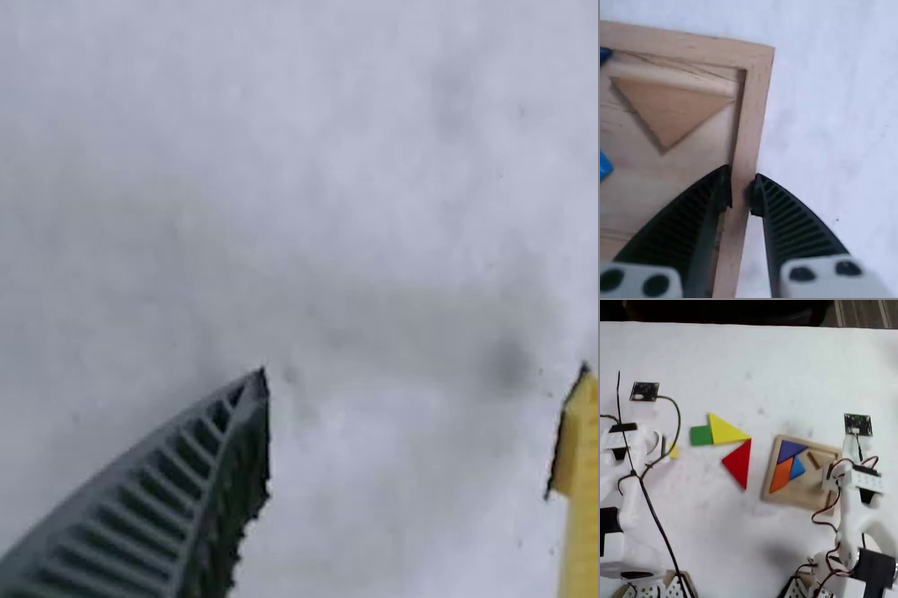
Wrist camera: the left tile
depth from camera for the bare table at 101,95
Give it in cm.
12.7 cm.

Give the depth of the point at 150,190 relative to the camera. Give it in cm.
13.0 cm.

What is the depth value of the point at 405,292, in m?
0.131 m.

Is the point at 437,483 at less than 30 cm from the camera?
Yep.

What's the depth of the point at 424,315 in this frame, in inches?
5.2 in.

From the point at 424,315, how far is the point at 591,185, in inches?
1.3 in.

